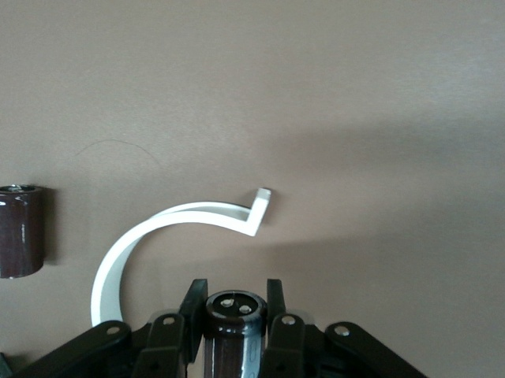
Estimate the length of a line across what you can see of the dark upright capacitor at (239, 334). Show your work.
Physical span ≈ 2.6 cm
Edges: (203, 334), (263, 334)
Span in the image = 263 - 203 = 60 px
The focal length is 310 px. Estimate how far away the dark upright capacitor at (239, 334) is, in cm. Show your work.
Distance = focal length × physical span / span in the image = 310 × 2.6 / 60 = 13.4 cm
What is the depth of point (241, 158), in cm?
20.8
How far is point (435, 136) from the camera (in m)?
0.194
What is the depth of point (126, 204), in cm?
22.2
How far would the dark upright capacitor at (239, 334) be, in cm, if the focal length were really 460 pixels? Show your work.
Distance = focal length × physical span / span in the image = 460 × 2.6 / 60 = 19.9 cm
